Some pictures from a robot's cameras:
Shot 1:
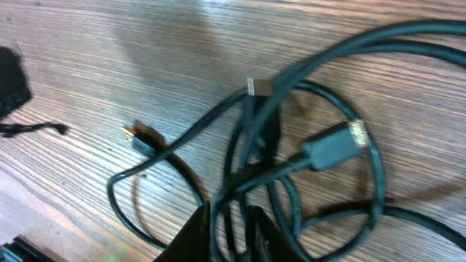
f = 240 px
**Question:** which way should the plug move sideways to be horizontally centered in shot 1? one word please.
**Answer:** left

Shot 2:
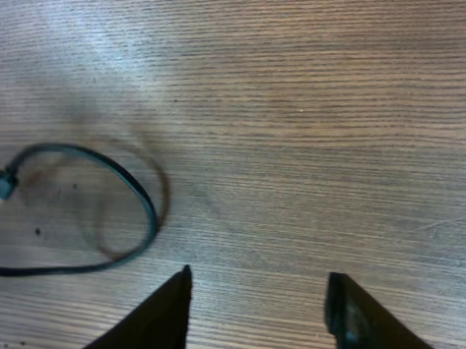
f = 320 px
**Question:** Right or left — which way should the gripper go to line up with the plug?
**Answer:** left

